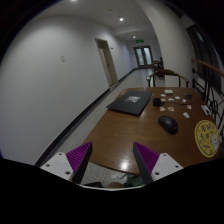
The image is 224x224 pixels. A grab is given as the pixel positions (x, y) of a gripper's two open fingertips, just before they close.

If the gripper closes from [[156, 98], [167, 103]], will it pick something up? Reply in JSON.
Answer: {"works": false, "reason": "misses"}

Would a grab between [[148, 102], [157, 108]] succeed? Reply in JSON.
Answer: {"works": false, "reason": "slips"}

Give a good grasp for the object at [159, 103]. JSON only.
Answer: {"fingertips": [[151, 103], [163, 104]]}

